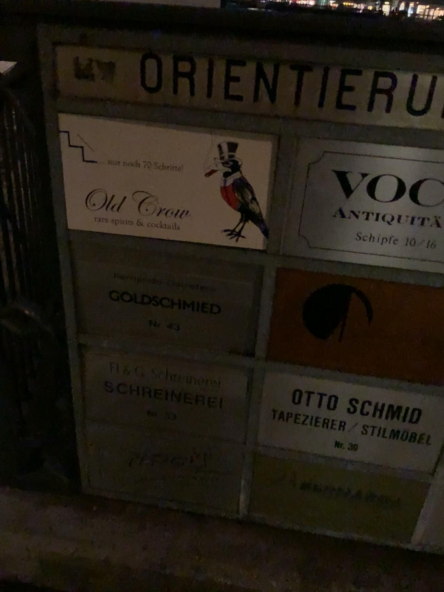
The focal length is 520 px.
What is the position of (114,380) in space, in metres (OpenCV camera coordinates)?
(-0.21, 0.16, 0.99)

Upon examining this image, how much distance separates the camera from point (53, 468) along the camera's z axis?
1.26m

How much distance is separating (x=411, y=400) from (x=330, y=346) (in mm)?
177

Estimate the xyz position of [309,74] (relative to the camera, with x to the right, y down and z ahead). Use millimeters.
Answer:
(114, -291, 671)

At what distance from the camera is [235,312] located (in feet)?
2.89

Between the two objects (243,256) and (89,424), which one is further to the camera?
(89,424)

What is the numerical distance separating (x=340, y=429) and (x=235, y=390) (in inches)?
8.1

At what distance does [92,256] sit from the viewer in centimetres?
86

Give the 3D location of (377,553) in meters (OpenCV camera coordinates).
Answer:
(0.33, 0.56, 1.12)

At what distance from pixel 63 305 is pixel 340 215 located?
511mm

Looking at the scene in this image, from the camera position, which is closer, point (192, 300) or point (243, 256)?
point (243, 256)

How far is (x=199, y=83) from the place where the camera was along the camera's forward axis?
0.70 m

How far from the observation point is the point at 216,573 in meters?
1.08

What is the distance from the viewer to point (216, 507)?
3.68 ft

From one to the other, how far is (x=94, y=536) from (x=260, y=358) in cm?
58

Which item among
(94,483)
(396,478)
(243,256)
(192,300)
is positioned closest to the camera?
(243,256)

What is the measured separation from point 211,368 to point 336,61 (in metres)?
0.54

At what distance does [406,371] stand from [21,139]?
1.13 metres

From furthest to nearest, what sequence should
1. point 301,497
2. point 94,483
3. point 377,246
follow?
1. point 94,483
2. point 301,497
3. point 377,246

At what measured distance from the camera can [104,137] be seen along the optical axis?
76 cm

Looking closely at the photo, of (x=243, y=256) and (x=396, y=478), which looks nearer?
(x=243, y=256)

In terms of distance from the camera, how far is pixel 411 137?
27.0 inches

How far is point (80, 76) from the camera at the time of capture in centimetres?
72
